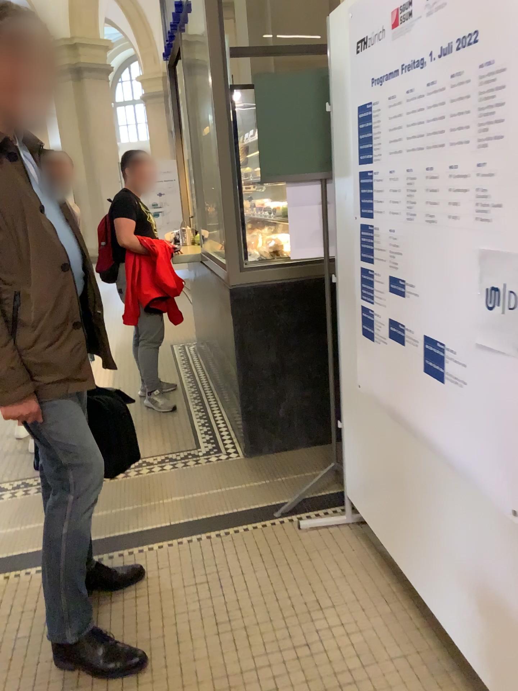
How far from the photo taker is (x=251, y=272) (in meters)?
2.87

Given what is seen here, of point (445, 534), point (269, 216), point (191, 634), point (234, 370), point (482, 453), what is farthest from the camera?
point (269, 216)

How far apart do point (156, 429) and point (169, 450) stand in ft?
1.24

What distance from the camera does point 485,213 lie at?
47.0 inches

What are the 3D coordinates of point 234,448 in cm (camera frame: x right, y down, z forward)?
(-14, 60, 328)

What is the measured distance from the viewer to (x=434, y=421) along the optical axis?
1.54 metres

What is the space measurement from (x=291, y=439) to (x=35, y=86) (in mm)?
2112

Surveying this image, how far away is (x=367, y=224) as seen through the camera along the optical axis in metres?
1.83

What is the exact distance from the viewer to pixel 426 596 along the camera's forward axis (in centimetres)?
174

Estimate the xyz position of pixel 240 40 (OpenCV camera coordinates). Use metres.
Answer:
(-0.10, -1.54, 2.93)

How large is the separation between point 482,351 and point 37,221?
1227 mm

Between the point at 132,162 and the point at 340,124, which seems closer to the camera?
the point at 340,124

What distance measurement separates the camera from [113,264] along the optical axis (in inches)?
154

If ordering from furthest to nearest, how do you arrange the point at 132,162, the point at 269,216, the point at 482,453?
the point at 132,162
the point at 269,216
the point at 482,453

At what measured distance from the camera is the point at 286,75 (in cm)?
221

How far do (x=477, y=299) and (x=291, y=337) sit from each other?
5.74ft

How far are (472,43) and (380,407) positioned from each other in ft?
3.63

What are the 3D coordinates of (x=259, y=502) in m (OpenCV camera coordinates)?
(0.00, 0.73, 2.64)

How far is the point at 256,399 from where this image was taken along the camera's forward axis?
3035 millimetres

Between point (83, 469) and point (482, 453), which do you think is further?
point (83, 469)

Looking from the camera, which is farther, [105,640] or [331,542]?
[331,542]

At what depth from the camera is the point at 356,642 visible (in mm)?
1808

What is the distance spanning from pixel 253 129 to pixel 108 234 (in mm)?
1571
